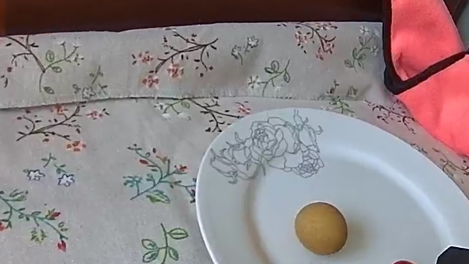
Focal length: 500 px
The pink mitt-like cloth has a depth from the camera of 39.5 cm.
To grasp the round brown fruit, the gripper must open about 3.0 cm.
